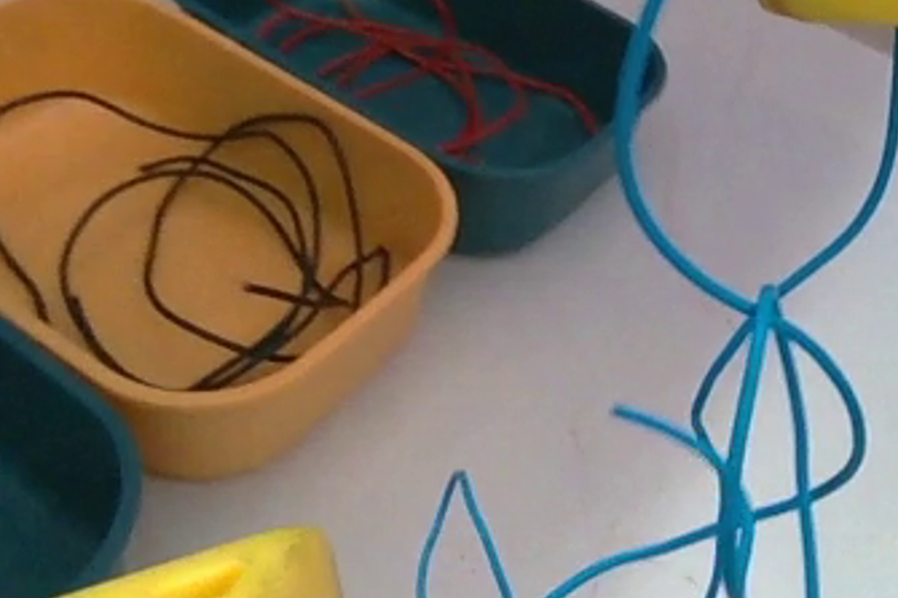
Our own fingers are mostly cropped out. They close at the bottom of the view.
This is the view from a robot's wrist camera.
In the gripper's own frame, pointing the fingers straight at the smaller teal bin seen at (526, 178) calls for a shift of 39 mm to the left and 121 mm down.
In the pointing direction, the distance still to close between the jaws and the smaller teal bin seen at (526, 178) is 342 mm.
